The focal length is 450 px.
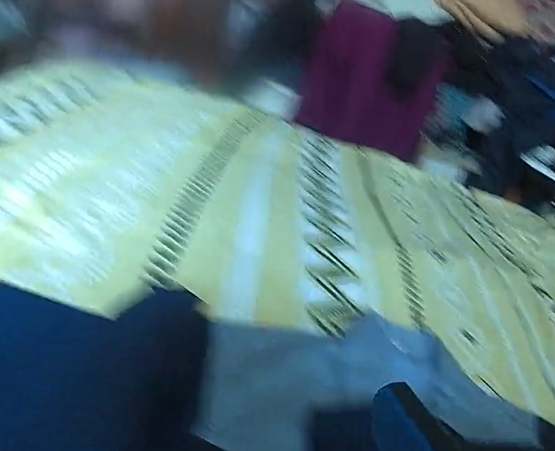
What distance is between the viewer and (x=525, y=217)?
1.405 metres

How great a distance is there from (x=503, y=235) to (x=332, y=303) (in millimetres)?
865

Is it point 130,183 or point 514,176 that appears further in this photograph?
point 514,176

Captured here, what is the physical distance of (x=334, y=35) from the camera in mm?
1397

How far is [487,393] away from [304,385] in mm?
276

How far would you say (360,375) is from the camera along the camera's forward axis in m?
0.429

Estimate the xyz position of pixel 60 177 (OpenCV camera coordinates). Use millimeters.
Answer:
(-282, -67, 550)

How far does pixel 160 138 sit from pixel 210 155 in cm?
9.9

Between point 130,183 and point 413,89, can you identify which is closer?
point 130,183

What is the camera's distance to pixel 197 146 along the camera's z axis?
2.778ft

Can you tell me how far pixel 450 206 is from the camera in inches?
47.42

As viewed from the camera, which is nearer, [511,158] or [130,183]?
[130,183]

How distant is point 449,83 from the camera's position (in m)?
1.496

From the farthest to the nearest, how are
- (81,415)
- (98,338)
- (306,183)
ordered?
1. (306,183)
2. (98,338)
3. (81,415)

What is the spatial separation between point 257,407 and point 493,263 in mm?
757

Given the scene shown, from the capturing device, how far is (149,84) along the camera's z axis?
120.1cm

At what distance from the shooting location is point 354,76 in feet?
4.653

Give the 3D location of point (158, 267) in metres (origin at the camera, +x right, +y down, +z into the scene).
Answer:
(-0.123, 0.043, 0.463)

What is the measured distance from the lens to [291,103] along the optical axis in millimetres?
1522

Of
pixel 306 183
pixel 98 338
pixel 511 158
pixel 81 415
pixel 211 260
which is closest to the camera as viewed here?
pixel 81 415

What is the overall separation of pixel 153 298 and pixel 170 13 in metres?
1.717

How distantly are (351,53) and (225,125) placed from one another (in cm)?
60.0

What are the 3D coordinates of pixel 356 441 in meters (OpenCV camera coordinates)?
(0.073, 0.175, 0.345)
